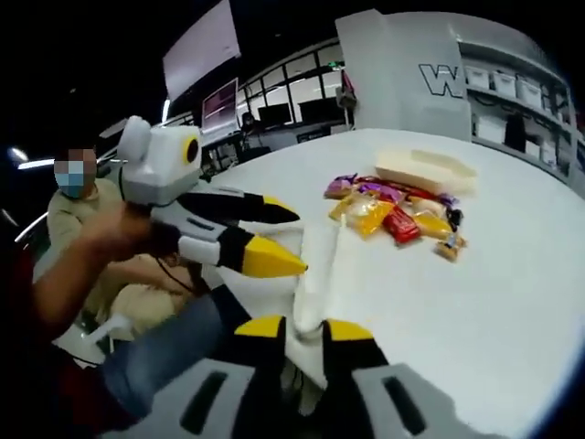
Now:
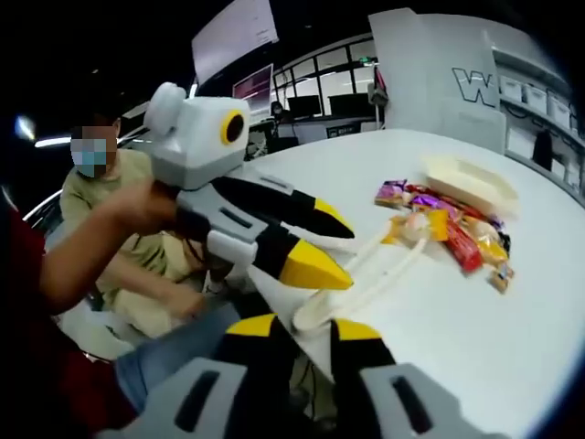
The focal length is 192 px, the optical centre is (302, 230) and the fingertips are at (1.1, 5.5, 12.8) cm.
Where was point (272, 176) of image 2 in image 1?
[226, 186]
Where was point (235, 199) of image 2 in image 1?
[198, 210]
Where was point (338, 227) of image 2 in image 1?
[287, 213]
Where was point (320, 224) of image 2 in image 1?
[271, 215]
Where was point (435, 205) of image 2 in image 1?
[378, 190]
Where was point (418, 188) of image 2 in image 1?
[366, 179]
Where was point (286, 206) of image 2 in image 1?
[241, 206]
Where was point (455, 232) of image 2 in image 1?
[396, 211]
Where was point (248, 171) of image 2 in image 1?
[205, 186]
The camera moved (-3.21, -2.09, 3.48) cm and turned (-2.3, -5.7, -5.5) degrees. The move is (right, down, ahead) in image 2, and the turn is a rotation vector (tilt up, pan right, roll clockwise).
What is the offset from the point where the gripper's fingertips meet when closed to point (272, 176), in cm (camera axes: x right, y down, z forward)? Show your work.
Same point in image 1: (226, 186)
Lens distortion: too large to triangulate
Depth ≈ 18.1 cm
Right of the camera = (x - centre x) × depth / focal length = (272 - 302) × 18.1 / 192 = -2.8 cm
Down from the camera = (y - centre y) × depth / focal length = (176 - 230) × 18.1 / 192 = -5.1 cm
Offset = (right, down, depth) - fingertips = (-2.8, -5.1, 18.1) - (1.1, 5.5, 12.8) = (-3.9, -10.6, 5.3) cm
If I closed now, would that point be between the fingertips? no
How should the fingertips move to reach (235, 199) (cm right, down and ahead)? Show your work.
Same point in image 1: (198, 210)
Lens distortion: too large to triangulate
Depth ≈ 16.5 cm
Right of the camera ≈ -6.1 cm
Down from the camera ≈ -2.8 cm
Offset = (right, down, depth) - fingertips = (-6.1, -2.8, 16.5) - (1.1, 5.5, 12.8) = (-7.2, -8.3, 3.7) cm
If I closed now, would that point be between the fingertips? no
